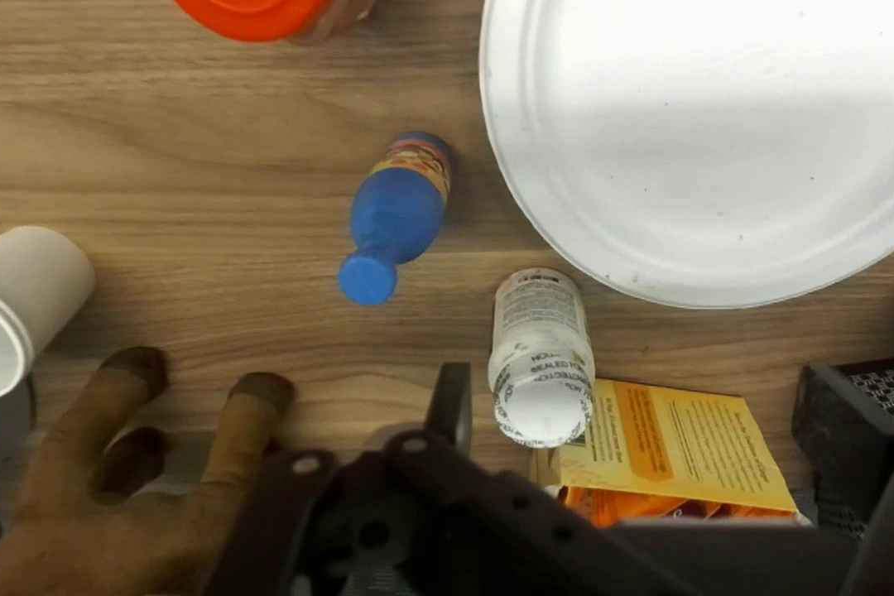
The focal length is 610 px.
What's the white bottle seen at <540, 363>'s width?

Approx. 1.7 in.

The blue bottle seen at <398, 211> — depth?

Approx. 8.0 in.

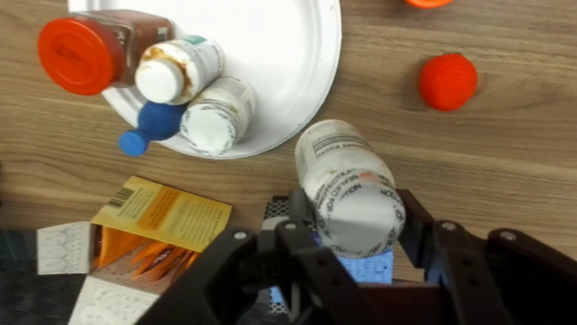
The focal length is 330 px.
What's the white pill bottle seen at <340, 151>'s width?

Approx. 1.6 in.

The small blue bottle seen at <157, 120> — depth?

Approx. 9.1 in.

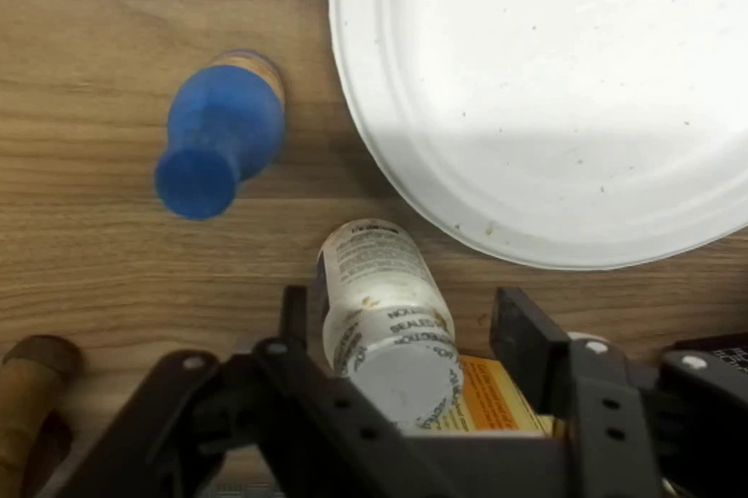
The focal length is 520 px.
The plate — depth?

Approx. 8.3 in.

